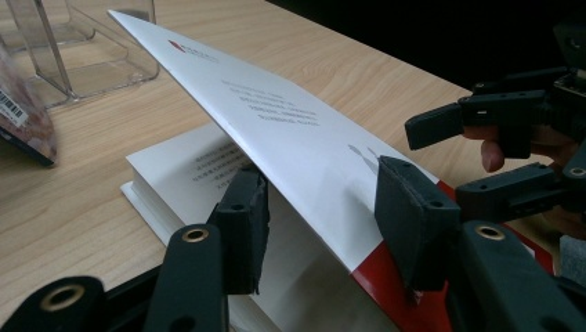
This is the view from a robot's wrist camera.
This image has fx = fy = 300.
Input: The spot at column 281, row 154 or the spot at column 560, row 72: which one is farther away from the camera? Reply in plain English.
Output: The spot at column 560, row 72 lies farther out.
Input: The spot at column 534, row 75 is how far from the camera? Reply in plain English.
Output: Depth: 19.5 centimeters.
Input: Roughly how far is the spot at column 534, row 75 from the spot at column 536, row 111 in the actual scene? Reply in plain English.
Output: My estimate is 3.1 centimeters.
